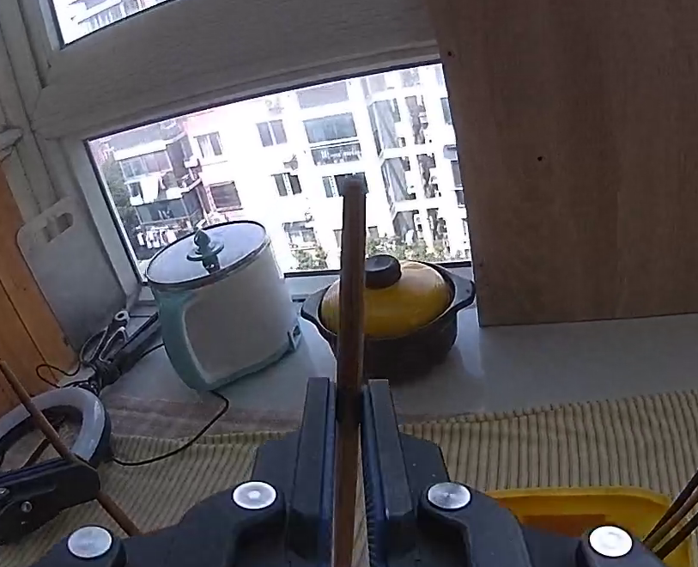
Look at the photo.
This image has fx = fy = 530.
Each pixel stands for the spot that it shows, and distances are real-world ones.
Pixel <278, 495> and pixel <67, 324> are 817 mm apart.
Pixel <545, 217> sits 557 mm from the camera.
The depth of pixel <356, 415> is 118 mm.
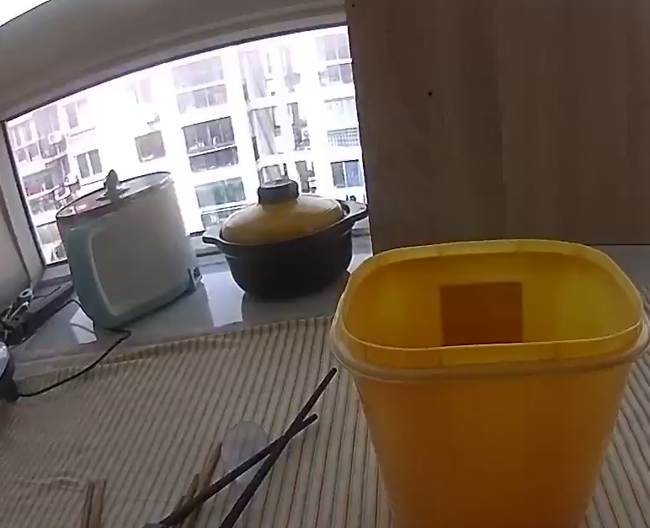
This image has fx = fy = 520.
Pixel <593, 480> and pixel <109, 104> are 805 mm apart.
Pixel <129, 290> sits 603 mm from the camera.
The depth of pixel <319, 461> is 341 mm.
